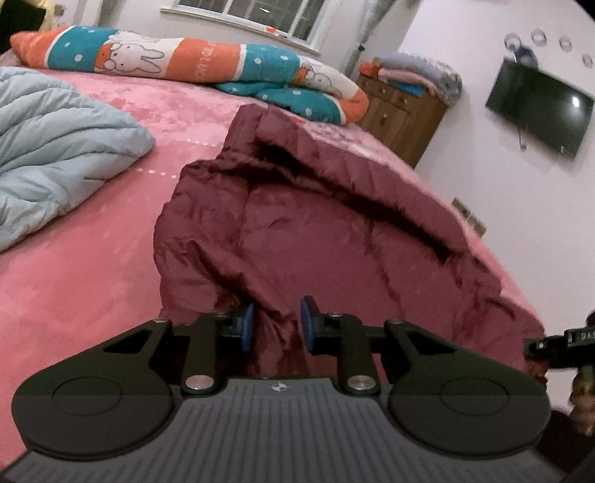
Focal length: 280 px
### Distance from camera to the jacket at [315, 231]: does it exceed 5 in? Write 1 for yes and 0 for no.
1

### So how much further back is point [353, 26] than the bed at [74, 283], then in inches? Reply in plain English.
Just about 64.2 in.

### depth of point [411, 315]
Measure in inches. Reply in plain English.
Roughly 8.3 in from the viewpoint.

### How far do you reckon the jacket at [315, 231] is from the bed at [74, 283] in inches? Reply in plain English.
About 8.7 in.

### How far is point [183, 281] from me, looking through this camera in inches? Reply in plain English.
That's 5.8 in.

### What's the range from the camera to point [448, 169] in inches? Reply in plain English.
I'd estimate 57.8 in.

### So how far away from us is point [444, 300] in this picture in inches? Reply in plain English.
Close to 9.9 in.

